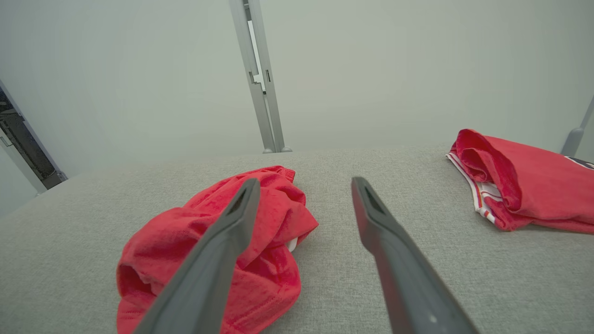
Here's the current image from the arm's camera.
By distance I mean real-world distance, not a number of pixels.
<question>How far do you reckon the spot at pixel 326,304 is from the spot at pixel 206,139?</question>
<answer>77.1 centimeters</answer>
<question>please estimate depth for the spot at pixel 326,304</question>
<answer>19.8 centimeters</answer>
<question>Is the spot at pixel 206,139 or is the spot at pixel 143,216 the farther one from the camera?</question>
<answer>the spot at pixel 206,139</answer>
